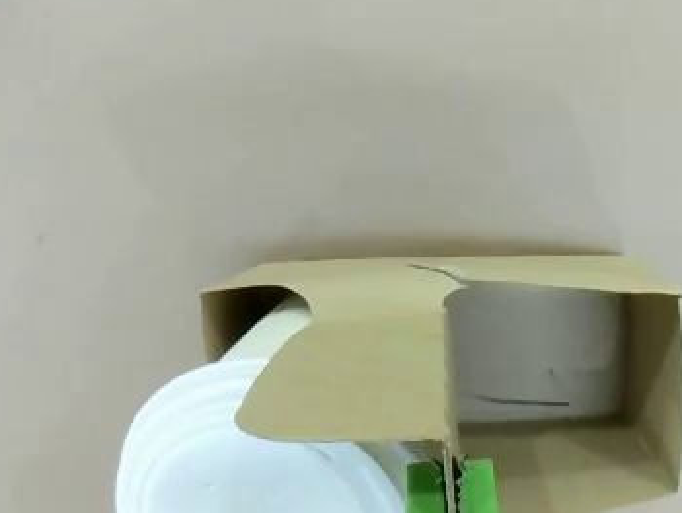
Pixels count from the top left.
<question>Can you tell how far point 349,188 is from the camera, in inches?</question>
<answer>Roughly 13.5 in.</answer>
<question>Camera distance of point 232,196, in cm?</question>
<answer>Around 35.1 cm.</answer>
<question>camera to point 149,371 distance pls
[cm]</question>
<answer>I'd estimate 36.4 cm.</answer>
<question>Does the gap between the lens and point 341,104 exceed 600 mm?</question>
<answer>nope</answer>
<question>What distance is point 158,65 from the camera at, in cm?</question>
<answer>35.1 cm, roughly.</answer>
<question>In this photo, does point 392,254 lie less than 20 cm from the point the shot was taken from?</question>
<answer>nope</answer>
